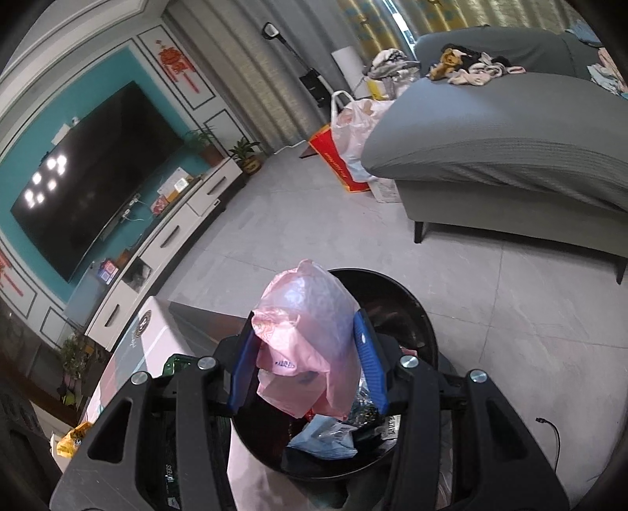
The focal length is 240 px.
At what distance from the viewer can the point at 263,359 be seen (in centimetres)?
9.8

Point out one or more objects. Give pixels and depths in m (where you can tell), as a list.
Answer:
- grey sofa (509, 136)
- crumpled pink plastic bag (309, 338): 0.094 m
- light blue packet (325, 437): 0.220 m

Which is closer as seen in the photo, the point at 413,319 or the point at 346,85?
the point at 413,319

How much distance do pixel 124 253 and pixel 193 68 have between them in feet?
6.707

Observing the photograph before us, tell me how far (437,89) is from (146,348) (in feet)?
3.545

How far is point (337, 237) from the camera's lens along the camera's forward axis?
3.353ft

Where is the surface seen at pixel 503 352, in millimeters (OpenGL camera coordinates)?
(465, -237, -409)

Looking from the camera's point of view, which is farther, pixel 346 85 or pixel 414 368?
pixel 346 85

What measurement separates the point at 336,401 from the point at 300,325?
0.150 ft

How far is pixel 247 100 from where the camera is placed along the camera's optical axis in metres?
2.141

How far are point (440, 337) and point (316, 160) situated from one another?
157.8 cm

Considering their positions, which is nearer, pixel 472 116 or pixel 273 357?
pixel 273 357

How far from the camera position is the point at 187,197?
6.042 feet

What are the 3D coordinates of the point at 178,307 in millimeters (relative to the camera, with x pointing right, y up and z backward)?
(-383, -152, -611)

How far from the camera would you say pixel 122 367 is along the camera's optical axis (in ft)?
1.356

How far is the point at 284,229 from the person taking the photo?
1302 mm

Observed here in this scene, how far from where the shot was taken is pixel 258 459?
153 millimetres

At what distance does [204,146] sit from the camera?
2.088 metres
